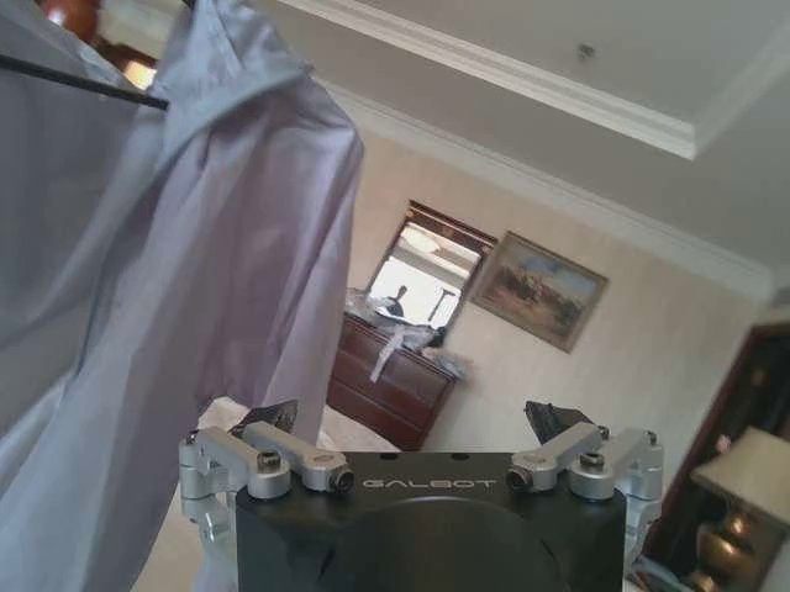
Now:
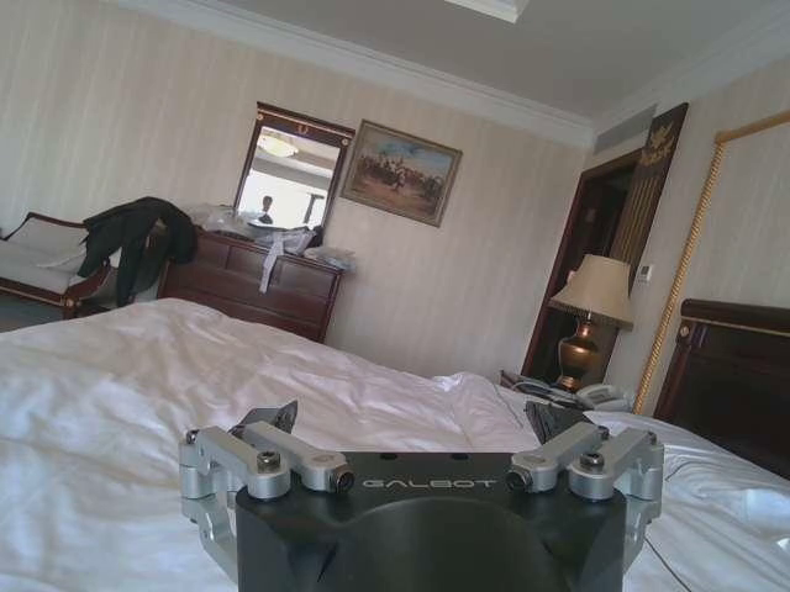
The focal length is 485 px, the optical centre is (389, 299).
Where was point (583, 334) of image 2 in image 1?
[735, 529]
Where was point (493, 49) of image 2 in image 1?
[661, 182]
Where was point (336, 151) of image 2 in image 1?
[476, 255]
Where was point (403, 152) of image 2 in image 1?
[543, 269]
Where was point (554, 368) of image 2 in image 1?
[686, 556]
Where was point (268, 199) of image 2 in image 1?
[403, 288]
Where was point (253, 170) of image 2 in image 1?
[394, 258]
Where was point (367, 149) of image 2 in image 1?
[507, 260]
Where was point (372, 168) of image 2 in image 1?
[508, 279]
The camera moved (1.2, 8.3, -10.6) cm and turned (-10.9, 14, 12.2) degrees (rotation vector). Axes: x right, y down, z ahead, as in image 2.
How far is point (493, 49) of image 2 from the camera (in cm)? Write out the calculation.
Same point in image 1: (661, 182)
Lens distortion: small
With the camera's turn undone = (661, 182) rotated by (10.9, -14, -12.2) degrees = (497, 52)
Shift in x = 497 - 493 = 4 px, too small to triangulate
Depth ≈ 315.2 cm
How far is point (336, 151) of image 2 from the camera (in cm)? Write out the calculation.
Same point in image 1: (476, 255)
Lens distortion: small
With the camera's turn undone = (476, 255) rotated by (10.9, -14, -12.2) degrees = (336, 155)
Shift in y = 155 - 151 = 4 px, too small to triangulate
Depth ≈ 368.2 cm
